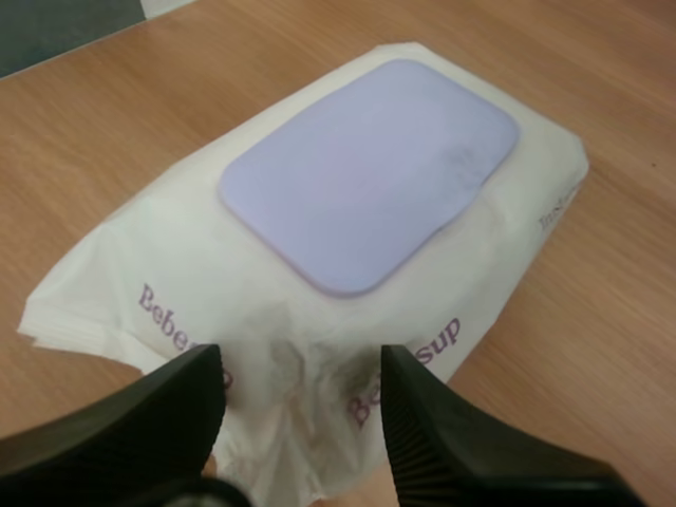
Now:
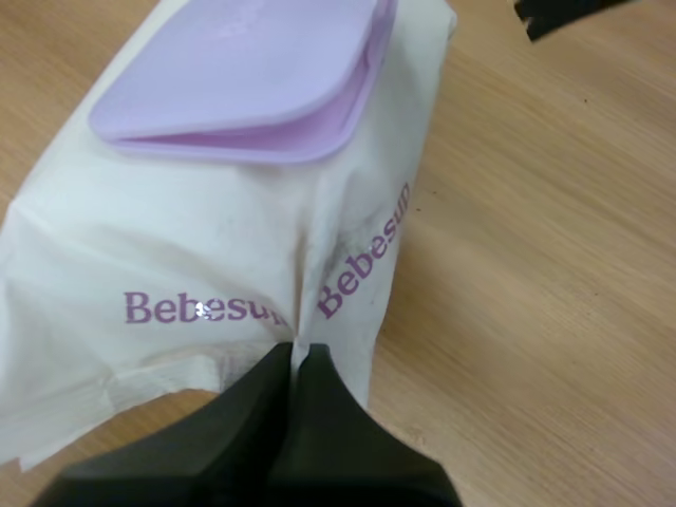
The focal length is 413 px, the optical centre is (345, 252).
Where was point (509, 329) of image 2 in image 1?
[559, 393]
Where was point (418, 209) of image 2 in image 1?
hidden
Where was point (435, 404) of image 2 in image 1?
hidden
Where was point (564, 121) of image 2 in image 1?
[628, 187]
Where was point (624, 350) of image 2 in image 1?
out of view
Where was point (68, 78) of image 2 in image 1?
[175, 130]
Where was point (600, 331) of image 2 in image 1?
[657, 406]
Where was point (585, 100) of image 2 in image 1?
[652, 166]
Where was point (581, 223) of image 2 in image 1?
[641, 292]
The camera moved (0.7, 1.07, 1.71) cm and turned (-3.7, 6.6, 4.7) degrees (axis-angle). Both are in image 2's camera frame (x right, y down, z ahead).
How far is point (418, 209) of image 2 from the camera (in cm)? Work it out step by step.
Same point in image 1: hidden, so can't triangulate
Estimated depth ≈ 21.1 cm
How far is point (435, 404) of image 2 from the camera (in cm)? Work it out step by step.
Same point in image 1: hidden, so can't triangulate
Estimated depth ≈ 16.9 cm
